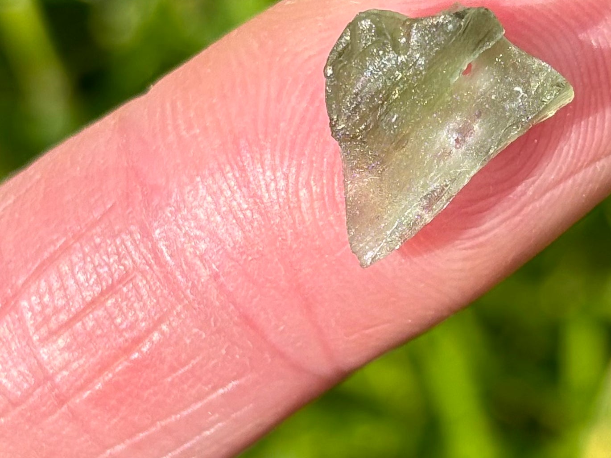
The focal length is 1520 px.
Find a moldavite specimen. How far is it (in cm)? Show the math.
Pixel: (424, 114)
Edge pixels: (346, 224), (500, 23)
Apparent size = √((500 - 346)² + (224 - 23)²) = 253 px
Actual size ≈ 1.2 cm
Depth = focal length · actual size / apparent size = 1520 · 1.2 / 253 = 7.2 cm
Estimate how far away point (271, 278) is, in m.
0.074
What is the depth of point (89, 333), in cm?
7.5
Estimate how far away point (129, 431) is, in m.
0.076
